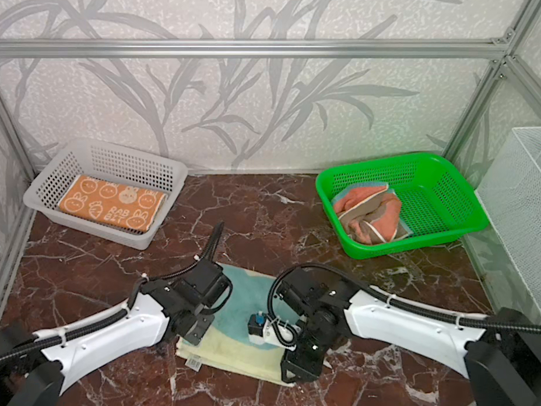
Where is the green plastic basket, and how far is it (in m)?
(439, 204), 1.159 m
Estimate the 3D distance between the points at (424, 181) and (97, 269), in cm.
90.8
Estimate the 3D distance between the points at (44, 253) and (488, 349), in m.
0.948
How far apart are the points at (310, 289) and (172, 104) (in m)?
0.630
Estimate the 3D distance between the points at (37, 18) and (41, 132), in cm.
32.5
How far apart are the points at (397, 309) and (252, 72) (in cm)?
68.7
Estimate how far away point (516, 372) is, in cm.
45.2
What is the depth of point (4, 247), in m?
1.135
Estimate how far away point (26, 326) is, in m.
0.942
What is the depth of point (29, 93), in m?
1.075
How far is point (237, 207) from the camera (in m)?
1.171
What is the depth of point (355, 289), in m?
0.637
